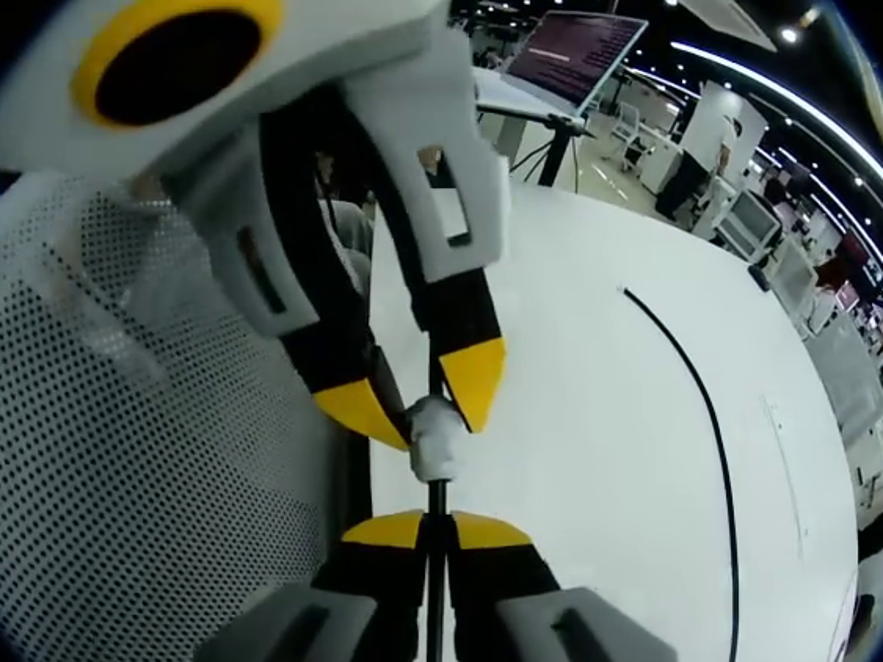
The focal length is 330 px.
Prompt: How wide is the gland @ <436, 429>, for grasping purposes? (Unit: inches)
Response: Around 0.7 in, I'd say.

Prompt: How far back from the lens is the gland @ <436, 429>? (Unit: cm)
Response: The camera is 11.3 cm from the gland @ <436, 429>.

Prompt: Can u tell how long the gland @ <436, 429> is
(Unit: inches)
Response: Probably 1.1 in.

